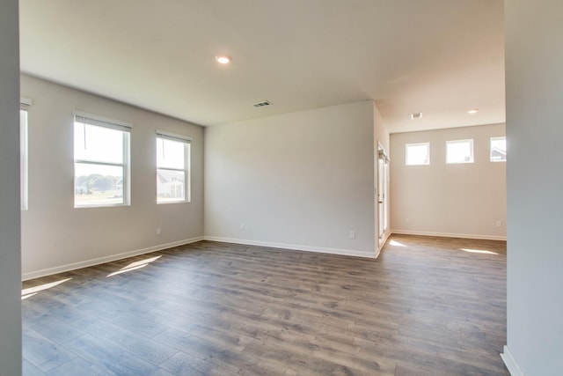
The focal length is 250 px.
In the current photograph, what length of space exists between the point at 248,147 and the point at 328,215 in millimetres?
2279

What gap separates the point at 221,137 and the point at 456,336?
5322mm

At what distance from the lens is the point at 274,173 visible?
5250mm

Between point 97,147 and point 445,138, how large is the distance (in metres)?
7.53

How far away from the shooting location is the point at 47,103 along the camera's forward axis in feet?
11.6

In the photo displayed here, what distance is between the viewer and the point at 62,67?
124 inches

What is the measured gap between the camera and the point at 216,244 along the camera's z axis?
554cm

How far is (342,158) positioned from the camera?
181 inches

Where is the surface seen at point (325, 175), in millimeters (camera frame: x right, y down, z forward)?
(833, -231, 4750)

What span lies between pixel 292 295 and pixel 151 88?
11.6 ft

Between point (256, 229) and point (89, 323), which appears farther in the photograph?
point (256, 229)

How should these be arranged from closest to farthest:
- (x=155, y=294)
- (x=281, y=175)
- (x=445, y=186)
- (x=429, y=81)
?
(x=155, y=294) → (x=429, y=81) → (x=281, y=175) → (x=445, y=186)

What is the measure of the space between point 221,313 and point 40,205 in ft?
10.0

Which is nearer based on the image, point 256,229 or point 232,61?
point 232,61

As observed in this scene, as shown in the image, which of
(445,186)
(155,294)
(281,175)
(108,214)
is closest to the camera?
(155,294)

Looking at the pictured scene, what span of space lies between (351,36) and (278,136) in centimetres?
283

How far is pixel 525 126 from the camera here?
58.7 inches

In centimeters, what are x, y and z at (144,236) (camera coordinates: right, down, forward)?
(-258, 91, 478)

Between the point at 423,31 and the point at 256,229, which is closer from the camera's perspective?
the point at 423,31

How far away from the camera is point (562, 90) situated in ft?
3.77

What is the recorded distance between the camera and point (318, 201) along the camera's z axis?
15.8 ft

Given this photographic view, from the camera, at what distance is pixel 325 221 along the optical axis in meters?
4.73

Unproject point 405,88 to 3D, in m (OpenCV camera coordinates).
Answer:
(1.88, -1.50, 3.84)
